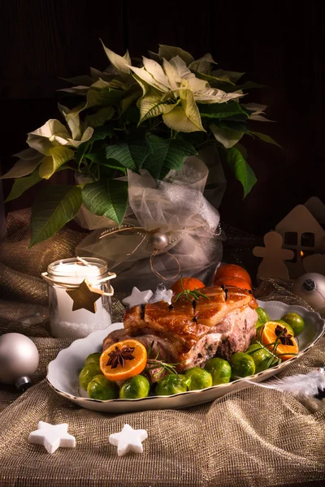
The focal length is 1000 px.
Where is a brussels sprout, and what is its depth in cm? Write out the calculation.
Pixel: (171, 385)
Edge pixels: (156, 390), (186, 381)
Size in the image = √((186 - 156)² + (390 - 381)²) = 31 px
Actual size ≈ 3.7 cm
Depth = focal length · actual size / size in the image = 1000 · 3.7 / 31 = 119.4 cm
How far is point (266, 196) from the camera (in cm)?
173.1
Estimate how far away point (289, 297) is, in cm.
146.5
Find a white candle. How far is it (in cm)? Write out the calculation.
Pixel: (65, 302)
Edge pixels: (74, 259), (77, 337)
Size in the image = √((77 - 74)² + (337 - 259)²) = 78 px
Actual size ≈ 10.9 cm
Depth = focal length · actual size / size in the image = 1000 · 10.9 / 78 = 139.7 cm
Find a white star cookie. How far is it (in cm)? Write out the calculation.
Pixel: (52, 437)
Edge pixels: (29, 434), (75, 439)
Size in the image = √((75 - 29)² + (439 - 434)²) = 46 px
Actual size ≈ 5.1 cm
Depth = focal length · actual size / size in the image = 1000 · 5.1 / 46 = 110.9 cm
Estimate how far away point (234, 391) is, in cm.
119.2
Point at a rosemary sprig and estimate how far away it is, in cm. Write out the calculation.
Pixel: (159, 364)
Edge pixels: (148, 353), (177, 376)
Size in the image = √((177 - 148)² + (376 - 353)²) = 37 px
Actual size ≈ 4.4 cm
Depth = focal length · actual size / size in the image = 1000 · 4.4 / 37 = 118.9 cm
